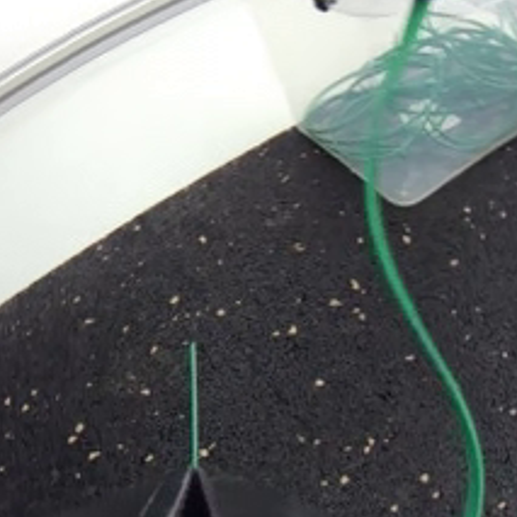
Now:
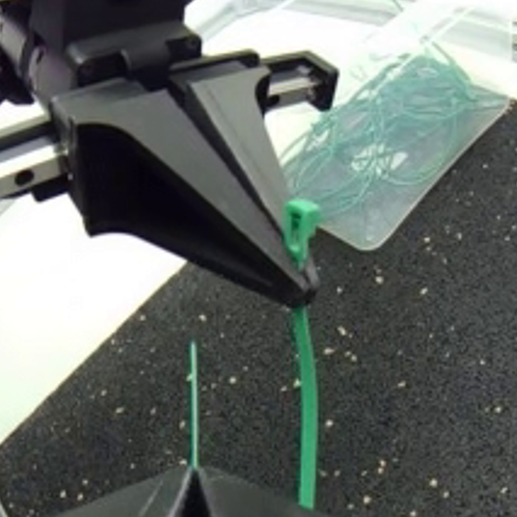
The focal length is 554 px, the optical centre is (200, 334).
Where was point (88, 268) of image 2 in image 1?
[96, 172]
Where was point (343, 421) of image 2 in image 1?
[336, 383]
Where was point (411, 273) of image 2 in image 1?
[443, 240]
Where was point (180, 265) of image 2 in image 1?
[191, 182]
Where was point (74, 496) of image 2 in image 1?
[18, 406]
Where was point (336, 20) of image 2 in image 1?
out of view
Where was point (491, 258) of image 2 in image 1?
out of view
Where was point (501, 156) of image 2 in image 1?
out of view
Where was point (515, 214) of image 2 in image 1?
out of view
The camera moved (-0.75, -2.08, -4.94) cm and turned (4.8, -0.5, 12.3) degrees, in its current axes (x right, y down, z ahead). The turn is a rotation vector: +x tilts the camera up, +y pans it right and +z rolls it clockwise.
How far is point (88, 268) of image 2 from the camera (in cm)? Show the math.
Same point in image 1: (96, 172)
Lens distortion: too large to triangulate
Estimated depth: about 55.7 cm
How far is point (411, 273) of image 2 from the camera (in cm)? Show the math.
Same point in image 1: (443, 240)
Lens distortion: too large to triangulate
Estimated depth: about 38.7 cm
